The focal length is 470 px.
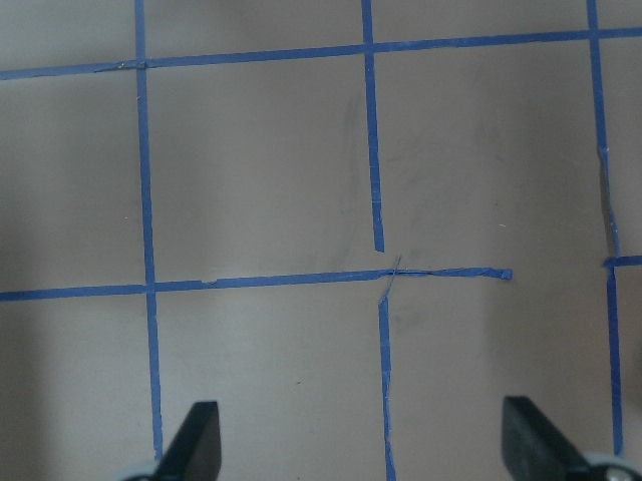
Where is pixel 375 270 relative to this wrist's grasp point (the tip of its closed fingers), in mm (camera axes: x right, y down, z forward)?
(44, -29, 328)

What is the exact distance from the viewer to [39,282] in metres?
0.49

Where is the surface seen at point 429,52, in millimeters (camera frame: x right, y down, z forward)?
(113, -201, 491)

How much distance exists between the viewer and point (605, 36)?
48.8 cm

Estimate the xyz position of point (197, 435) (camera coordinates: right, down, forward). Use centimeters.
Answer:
(-3.3, 5.1, 12.4)

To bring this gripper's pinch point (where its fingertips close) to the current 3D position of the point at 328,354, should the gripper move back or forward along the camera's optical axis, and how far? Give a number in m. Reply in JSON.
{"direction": "forward", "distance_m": 0.327}

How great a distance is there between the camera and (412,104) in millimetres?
491

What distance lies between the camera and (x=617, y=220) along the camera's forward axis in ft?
1.59

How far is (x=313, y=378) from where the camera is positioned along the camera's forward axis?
487 mm

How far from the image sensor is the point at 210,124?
49.5cm

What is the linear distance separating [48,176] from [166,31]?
20.0cm

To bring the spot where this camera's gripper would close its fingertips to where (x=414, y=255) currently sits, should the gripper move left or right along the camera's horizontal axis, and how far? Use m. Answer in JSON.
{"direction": "right", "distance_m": 0.084}

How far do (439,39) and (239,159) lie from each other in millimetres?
247

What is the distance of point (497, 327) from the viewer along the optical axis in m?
0.48

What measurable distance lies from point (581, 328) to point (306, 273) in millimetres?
291

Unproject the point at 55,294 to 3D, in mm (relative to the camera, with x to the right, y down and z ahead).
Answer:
(-284, 55, 494)

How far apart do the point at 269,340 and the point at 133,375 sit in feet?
0.48

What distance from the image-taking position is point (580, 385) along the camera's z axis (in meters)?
0.48

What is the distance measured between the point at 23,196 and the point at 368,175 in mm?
369

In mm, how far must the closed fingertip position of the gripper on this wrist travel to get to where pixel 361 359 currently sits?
333

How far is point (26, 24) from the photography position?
501 millimetres

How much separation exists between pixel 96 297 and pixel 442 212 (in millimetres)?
376
